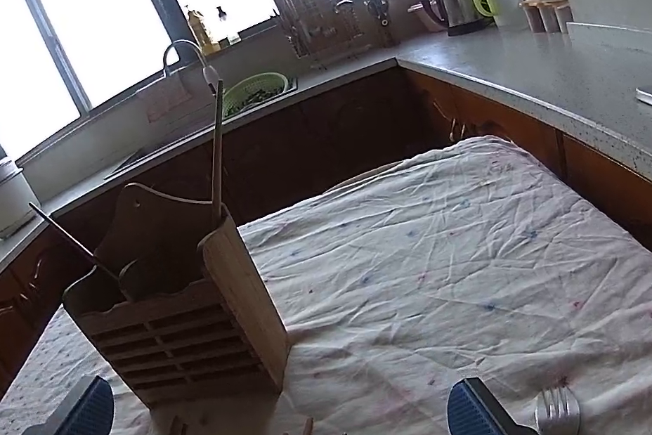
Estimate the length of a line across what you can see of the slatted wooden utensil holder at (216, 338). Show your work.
Real span: about 18.5 cm
Edge pixels: (118, 201), (214, 396)
Apparent span = sqrt((214 - 118)^2 + (396 - 201)^2) = 217 px
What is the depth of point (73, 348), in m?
0.56
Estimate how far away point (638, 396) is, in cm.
18.0
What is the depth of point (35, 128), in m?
2.15
